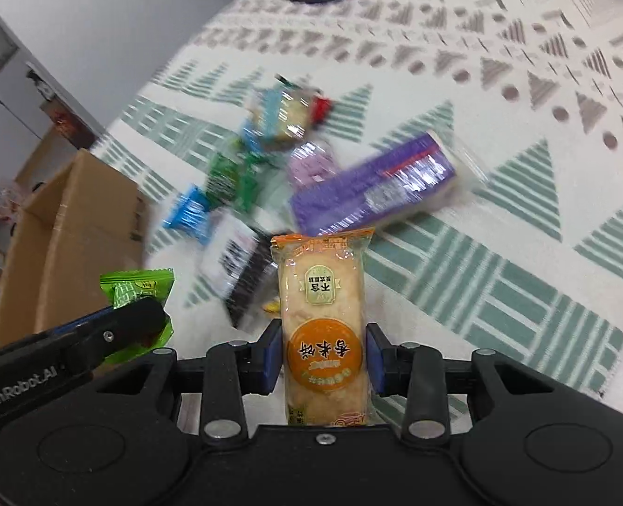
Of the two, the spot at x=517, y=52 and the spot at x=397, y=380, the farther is the spot at x=517, y=52.
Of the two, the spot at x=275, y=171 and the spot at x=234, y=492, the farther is the spot at x=275, y=171.
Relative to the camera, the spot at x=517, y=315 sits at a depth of 17.3 cm.
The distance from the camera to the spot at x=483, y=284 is 18.8 cm.
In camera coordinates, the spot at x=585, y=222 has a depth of 17.4 cm.
